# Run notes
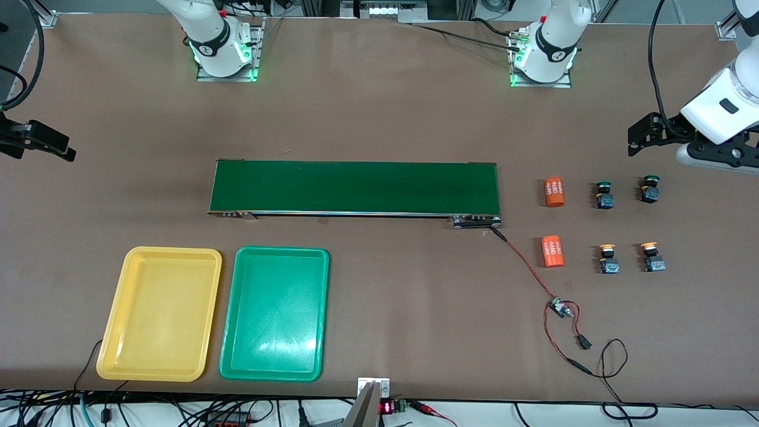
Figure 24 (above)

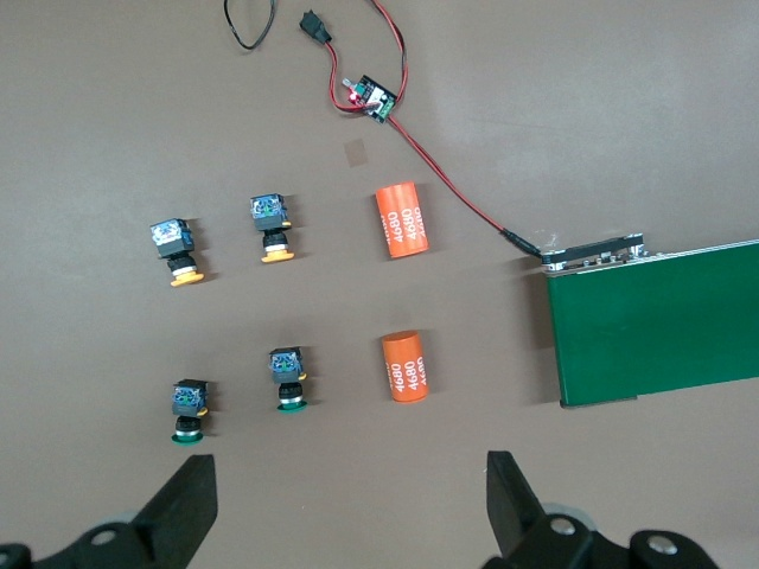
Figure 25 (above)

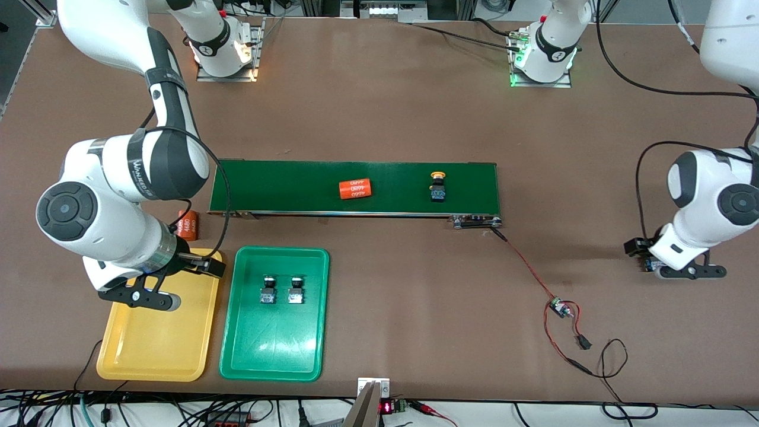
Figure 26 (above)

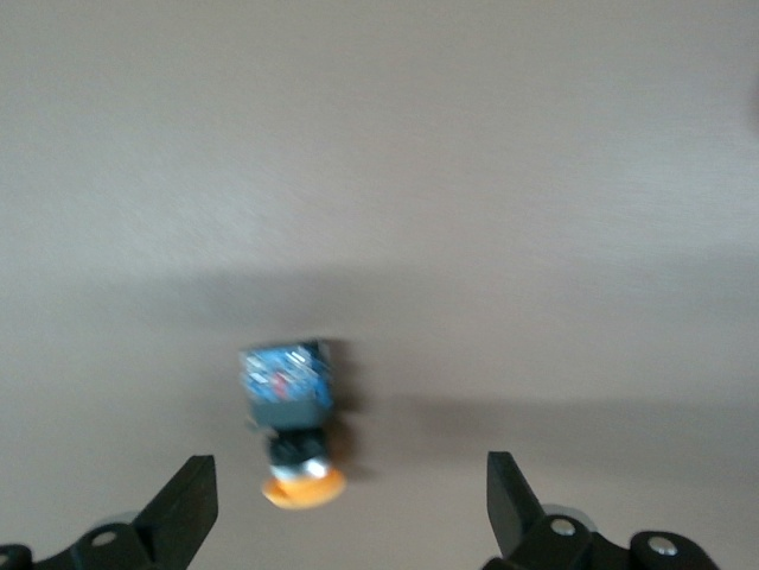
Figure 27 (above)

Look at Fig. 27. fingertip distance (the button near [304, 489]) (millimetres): 78
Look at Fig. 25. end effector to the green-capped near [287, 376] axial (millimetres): 395
